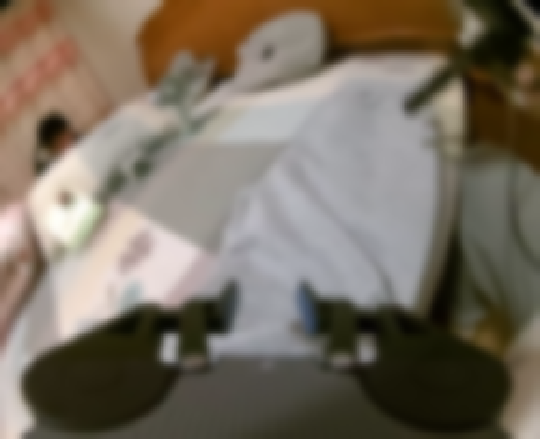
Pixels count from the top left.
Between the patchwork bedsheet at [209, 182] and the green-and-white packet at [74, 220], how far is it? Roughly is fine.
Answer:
It's about 493 mm.
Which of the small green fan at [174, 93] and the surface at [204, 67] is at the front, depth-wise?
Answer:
Going with the small green fan at [174, 93].
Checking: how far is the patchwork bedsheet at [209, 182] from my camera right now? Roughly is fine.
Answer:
Roughly 466 mm from the viewpoint.
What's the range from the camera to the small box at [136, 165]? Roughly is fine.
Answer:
Looks like 639 mm.
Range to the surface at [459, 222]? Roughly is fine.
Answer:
It's roughly 256 mm from the lens.
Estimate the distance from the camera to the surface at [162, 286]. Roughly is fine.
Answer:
Somewhere near 342 mm.
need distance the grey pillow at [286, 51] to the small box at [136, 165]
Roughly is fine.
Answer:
Around 556 mm.
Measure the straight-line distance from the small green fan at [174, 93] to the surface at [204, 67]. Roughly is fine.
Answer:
The distance is about 504 mm.
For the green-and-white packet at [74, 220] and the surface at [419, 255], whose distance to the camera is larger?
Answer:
It's the green-and-white packet at [74, 220].
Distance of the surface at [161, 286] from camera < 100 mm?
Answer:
no
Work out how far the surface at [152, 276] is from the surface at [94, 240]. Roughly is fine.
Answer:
~354 mm
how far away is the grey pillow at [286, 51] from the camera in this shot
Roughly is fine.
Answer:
Its depth is about 615 mm.
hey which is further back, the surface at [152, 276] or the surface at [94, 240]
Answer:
The surface at [94, 240] is deeper.
